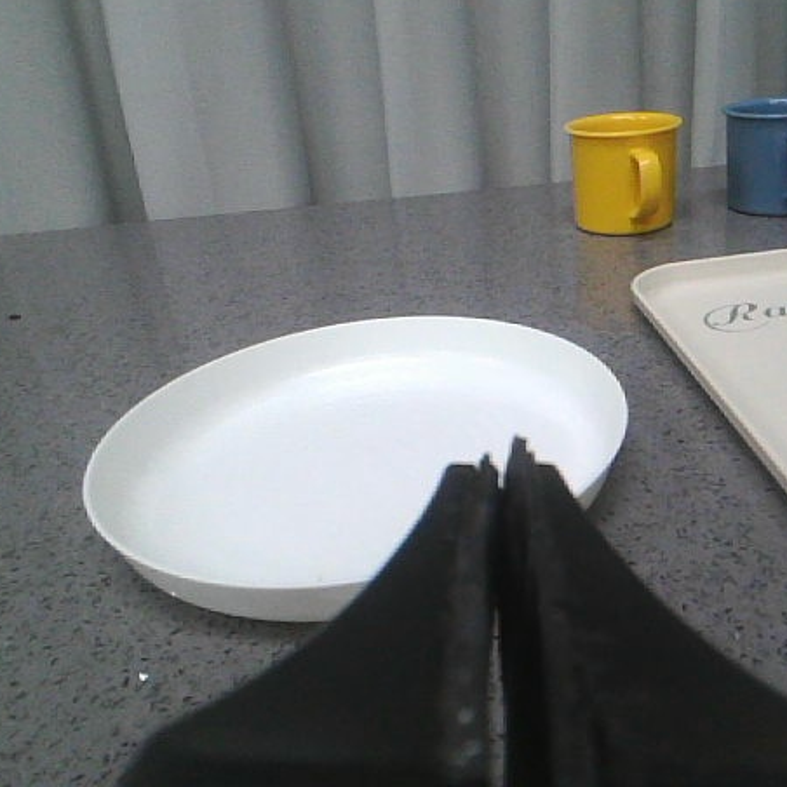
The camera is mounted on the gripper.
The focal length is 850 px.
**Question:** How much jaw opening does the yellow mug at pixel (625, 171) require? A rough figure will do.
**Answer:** 7 centimeters or so.

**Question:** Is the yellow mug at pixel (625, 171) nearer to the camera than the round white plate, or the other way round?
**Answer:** The round white plate is closer to the camera.

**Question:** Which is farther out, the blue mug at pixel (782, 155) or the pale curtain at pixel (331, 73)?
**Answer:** The pale curtain is farther.

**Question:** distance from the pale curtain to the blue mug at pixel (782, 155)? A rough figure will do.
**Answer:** Just about 36 centimeters.

